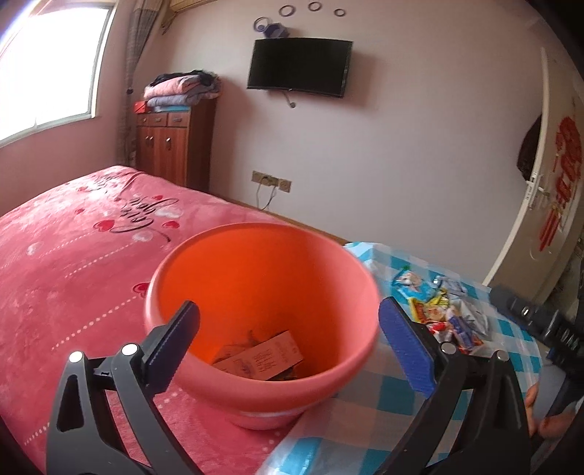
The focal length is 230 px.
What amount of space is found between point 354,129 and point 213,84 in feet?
3.785

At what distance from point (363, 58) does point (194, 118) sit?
1332mm

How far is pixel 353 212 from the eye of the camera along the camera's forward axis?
61.12 inches

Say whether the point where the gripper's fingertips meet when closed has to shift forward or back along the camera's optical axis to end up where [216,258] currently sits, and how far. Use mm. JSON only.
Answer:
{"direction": "forward", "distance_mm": 131}

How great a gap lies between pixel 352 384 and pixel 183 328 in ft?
0.806

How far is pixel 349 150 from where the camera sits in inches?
54.48

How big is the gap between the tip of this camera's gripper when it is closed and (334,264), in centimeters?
14.3

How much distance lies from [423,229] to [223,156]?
1.717 meters

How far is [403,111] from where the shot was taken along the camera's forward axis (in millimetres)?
1109

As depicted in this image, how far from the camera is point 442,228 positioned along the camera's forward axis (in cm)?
129.1

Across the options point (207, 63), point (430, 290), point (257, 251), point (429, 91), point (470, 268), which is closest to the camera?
point (257, 251)

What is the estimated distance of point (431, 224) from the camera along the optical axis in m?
1.328

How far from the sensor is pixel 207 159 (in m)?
1.855

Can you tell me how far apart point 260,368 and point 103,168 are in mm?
2582

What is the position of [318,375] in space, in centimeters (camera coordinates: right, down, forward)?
(1.9, 8.6, 12.1)

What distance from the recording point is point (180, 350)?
0.082 metres

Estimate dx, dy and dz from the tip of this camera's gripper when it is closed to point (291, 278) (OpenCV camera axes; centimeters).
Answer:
(0.4, 1.9, 17.0)

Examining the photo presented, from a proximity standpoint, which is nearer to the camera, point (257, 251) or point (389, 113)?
point (257, 251)

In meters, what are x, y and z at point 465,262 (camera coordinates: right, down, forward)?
(1.331, 0.182, 1.289)

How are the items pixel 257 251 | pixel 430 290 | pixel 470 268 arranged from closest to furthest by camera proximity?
1. pixel 257 251
2. pixel 430 290
3. pixel 470 268

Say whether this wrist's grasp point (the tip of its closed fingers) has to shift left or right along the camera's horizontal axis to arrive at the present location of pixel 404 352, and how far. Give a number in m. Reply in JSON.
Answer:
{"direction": "right", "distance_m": 0.050}

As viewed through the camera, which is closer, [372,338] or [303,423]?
[372,338]

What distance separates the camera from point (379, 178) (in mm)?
1373

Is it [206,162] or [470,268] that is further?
[206,162]

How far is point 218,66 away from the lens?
4.741ft

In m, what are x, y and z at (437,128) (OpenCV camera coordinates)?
(0.934, -0.689, 1.054)

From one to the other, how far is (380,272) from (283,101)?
1448 mm
